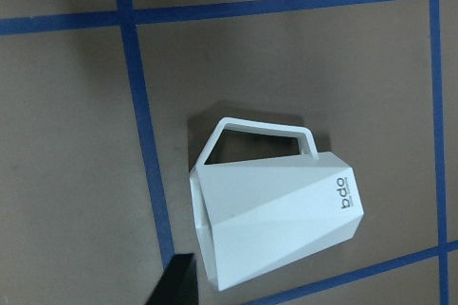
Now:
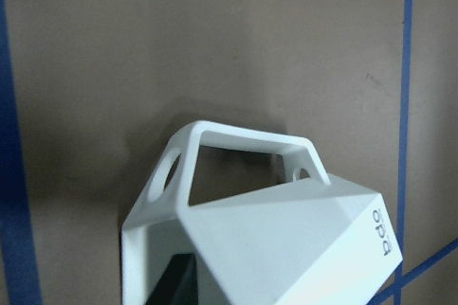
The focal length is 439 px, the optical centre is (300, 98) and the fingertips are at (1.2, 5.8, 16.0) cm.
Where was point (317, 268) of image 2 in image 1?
[272, 205]
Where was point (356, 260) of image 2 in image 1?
[309, 206]
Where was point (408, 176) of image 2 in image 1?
[447, 161]
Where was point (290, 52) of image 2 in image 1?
[313, 72]
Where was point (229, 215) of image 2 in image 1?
[226, 170]
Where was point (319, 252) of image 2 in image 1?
[276, 197]
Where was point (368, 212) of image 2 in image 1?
[332, 178]
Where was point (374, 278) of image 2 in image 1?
[329, 222]
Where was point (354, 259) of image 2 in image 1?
[307, 206]
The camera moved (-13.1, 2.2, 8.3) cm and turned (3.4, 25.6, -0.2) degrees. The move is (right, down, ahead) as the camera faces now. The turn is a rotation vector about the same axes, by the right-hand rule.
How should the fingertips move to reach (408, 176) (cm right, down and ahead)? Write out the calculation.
Match in image 1: (447, 161)
Lens distortion: small
Corrected for the turn = (447, 161) rotated by (-3.4, -25.6, 0.2) degrees = (246, 185)
Parallax in x = 246 − 408 = -162 px
Pixels from centre = 246 − 300 = -54 px
Depth = (focal length × move right − pixels from centre × move ahead) ÷ parallax = (439 × (-13.1) − (-54) × 8.3) ÷ (-162) = (-5750.9 − (-448.2)) ÷ (-162) = -5302.7 ÷ (-162) = 32.7 cm
Right of the camera = (x − centre x) × depth ÷ focal length = (408 − 300) × 32.7 ÷ 439 = 8.0 cm
Down from the camera = (y − centre y) × depth ÷ focal length = (176 − 98) × 32.7 ÷ 439 = 5.8 cm
Offset = (right, down, depth) − fingertips = (8.0, 5.8, 32.7) − (1.2, 5.8, 16.0) = (6.8, 0.0, 16.7) cm
Is that point where the fingertips would close? no
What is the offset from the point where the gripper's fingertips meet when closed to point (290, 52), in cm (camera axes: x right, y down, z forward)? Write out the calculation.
Match in image 1: (313, 72)
Lens distortion: small
Corrected for the turn = (313, 72) rotated by (-3.4, -25.6, 0.2) degrees = (106, 97)
Parallax in x = 106 − 290 = -184 px
Pixels from centre = 106 − 300 = -194 px
Depth = (focal length × move right − pixels from centre × move ahead) ÷ parallax = (439 × (-13.1) − (-194) × 8.3) ÷ (-184) = (-5750.9 − (-1610.2)) ÷ (-184) = -4140.7 ÷ (-184) = 22.5 cm
Right of the camera = (x − centre x) × depth ÷ focal length = (290 − 300) × 22.5 ÷ 439 = -0.5 cm
Down from the camera = (y − centre y) × depth ÷ focal length = (52 − 98) × 22.5 ÷ 439 = -2.4 cm
Offset = (right, down, depth) − fingertips = (-0.5, -2.4, 22.5) − (1.2, 5.8, 16.0) = (-1.7, -8.2, 6.5) cm
Is that point where the fingertips would close? no
